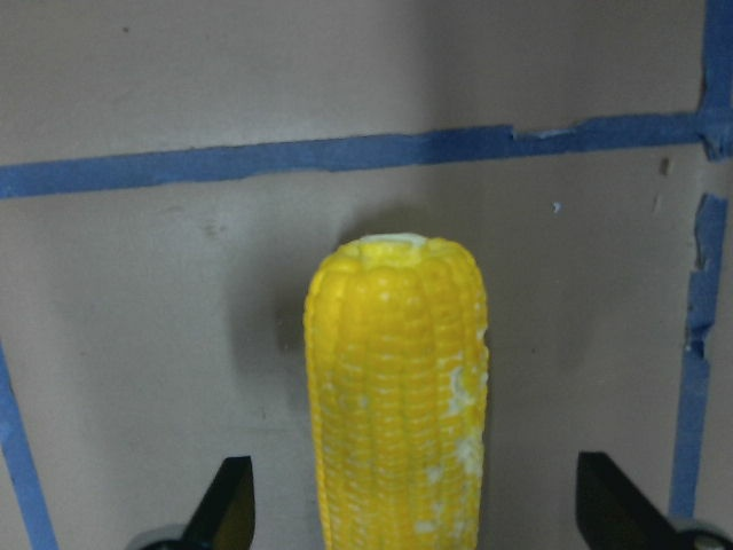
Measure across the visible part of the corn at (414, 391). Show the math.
Actual size ≈ 4.8 cm
Edge pixels: (309, 391), (486, 391)
Apparent size = 486 - 309 = 177 px
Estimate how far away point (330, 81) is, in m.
0.155
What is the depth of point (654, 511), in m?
0.113
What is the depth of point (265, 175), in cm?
16.2
